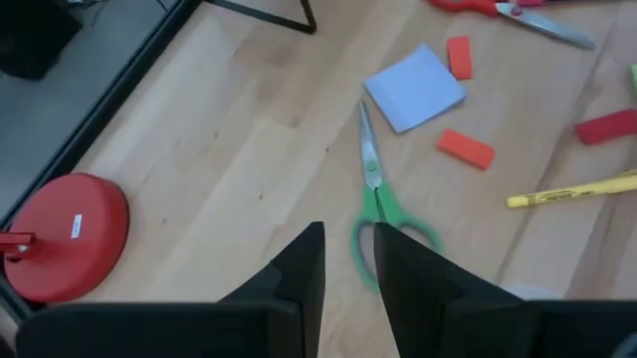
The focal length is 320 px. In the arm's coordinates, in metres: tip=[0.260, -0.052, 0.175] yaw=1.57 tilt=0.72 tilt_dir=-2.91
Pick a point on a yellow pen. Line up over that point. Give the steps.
Yellow pen: at (620, 184)
Where the gripper would land: (377, 276)
Gap right in the picture ≈ 0.196 m
Gap up in the picture ≈ 0.065 m
Picture right, in the arm's axes = (cos(yaw), sin(yaw)) = (cos(1.57), sin(1.57)) = (0.001, 1.000)
Picture up, in the arm's axes = (-sin(yaw), cos(yaw)) = (-1.000, 0.001)
Move = gap right × picture right + gap up × picture up = 0.196 × (0.001, 1.000) + 0.065 × (-1.000, 0.001) = (-0.065, 0.196) m
New position = tip + move = (0.260, -0.052) + (-0.065, 0.196) = (0.195, 0.144) m
Distance to move = √((-0.065)² + 0.196²) = 0.206 m
Lined up already (within 0.02 m)? 0.206 ≥ 0.02, so no
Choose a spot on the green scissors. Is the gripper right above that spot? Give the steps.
Green scissors: at (383, 210)
Where the gripper would land: (377, 276)
Gap right in the picture ≈ 0.010 m
Gap up in the picture ≈ 0.057 m
Picture right, in the arm's axes = (cos(yaw), sin(yaw)) = (cos(1.57), sin(1.57)) = (0.001, 1.000)
Picture up, in the arm's axes = (-sin(yaw), cos(yaw)) = (-1.000, 0.001)
Move = gap right × picture right + gap up × picture up = 0.010 × (0.001, 1.000) + 0.057 × (-1.000, 0.001) = (-0.057, 0.010) m
New position = tip + move = (0.260, -0.052) + (-0.057, 0.010) = (0.203, -0.042) m
Distance to move = √((-0.057)² + 0.010²) = 0.058 m
Lined up (within 0.02 m)? 0.058 ≥ 0.02, so no
